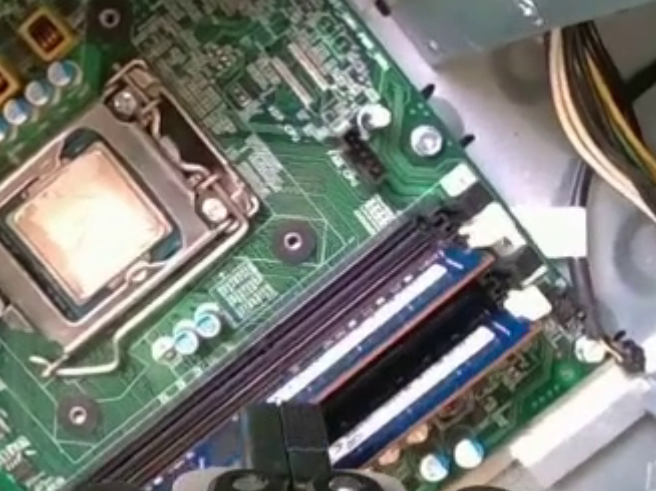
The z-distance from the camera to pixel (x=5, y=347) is 20.4 centimeters.
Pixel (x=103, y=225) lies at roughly 19.8 centimeters from the camera.
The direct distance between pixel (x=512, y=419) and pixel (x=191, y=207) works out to 10.6 centimeters.
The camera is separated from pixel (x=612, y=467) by 25.1 centimeters.
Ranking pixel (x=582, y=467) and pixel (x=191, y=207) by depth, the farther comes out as pixel (x=582, y=467).
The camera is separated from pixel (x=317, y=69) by 20.6 centimeters.
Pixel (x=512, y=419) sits 22.8 centimeters from the camera.
